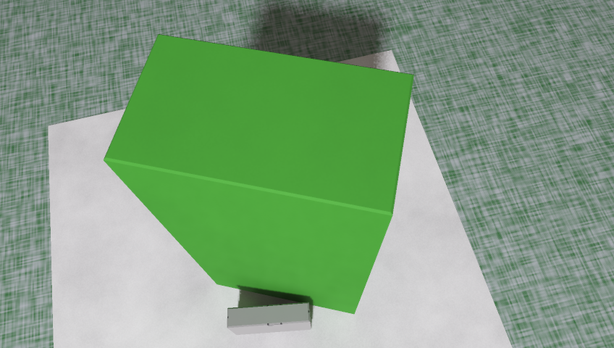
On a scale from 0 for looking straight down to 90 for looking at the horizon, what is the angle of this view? 25 deg
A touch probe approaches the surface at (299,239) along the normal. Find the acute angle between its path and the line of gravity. 90 deg
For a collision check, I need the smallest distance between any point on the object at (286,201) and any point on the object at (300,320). 0.4 cm
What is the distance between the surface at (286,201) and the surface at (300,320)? 15.3 cm
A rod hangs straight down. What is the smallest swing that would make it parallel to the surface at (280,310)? 90 deg
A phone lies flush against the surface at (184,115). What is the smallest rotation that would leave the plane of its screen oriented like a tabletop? 0 deg
